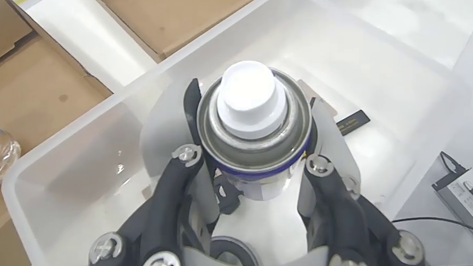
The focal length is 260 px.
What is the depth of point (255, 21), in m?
0.26
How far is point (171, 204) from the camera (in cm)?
8.0
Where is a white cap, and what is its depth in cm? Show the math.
Location: (251, 99)
Edge pixels: (251, 60), (251, 139)
Apparent size = 139 − 60 = 79 px
Real size ≈ 3.0 cm
Depth = focal length × real size ÷ apparent size = 260 × 3.0 ÷ 79 = 9.9 cm
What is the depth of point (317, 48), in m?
0.29
